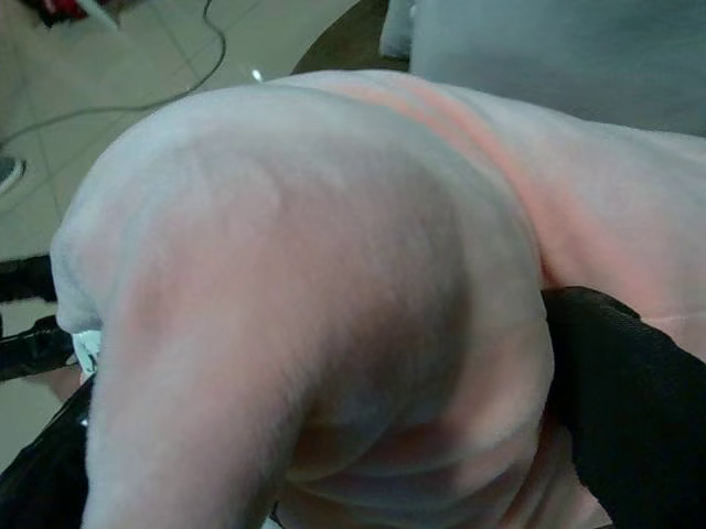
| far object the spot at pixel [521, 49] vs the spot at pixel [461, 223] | The spot at pixel [521, 49] |
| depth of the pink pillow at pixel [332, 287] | 5 centimetres |
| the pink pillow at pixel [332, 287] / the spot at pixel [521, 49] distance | 23 centimetres |
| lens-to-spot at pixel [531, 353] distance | 7 centimetres |
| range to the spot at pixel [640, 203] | 10 centimetres |
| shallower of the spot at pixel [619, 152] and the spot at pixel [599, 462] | The spot at pixel [599, 462] |
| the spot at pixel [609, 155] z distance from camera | 10 centimetres |
